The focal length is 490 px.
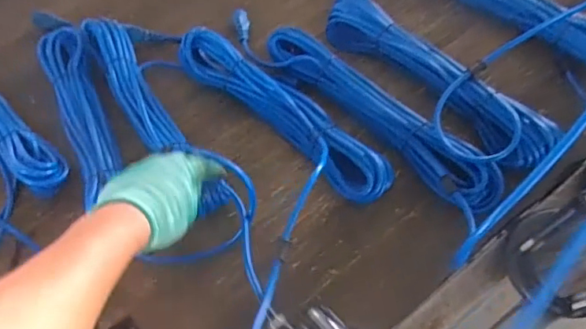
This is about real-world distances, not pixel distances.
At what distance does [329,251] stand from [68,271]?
0.312m

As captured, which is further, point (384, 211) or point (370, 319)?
point (384, 211)

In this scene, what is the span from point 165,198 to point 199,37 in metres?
0.295

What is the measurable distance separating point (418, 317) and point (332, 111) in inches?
11.06

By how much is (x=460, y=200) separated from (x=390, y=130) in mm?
125

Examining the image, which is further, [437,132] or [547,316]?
[437,132]

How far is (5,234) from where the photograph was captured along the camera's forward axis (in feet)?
1.956

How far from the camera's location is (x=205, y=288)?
57.3cm

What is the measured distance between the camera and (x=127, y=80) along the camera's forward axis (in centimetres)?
65.6

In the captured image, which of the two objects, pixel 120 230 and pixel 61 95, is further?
pixel 61 95

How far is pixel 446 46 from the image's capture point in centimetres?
72.4

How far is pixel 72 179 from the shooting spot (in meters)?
0.641

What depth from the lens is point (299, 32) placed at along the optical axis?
2.186 feet

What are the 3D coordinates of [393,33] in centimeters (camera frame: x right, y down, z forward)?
(13.7, -17.9, 66.4)

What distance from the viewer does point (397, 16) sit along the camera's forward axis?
0.757 meters

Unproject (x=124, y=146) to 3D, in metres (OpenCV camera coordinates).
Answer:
(-0.227, -0.024, 0.653)

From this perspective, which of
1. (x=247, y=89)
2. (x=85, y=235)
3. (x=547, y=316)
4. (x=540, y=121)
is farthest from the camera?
(x=247, y=89)

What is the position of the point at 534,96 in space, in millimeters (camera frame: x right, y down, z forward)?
(338, -95, 680)

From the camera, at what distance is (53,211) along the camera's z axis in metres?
0.628

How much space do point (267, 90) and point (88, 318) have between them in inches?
14.62

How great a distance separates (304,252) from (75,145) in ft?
1.068

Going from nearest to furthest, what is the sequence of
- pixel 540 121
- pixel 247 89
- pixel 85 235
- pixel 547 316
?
pixel 85 235 < pixel 547 316 < pixel 540 121 < pixel 247 89

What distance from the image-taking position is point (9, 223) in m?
0.601
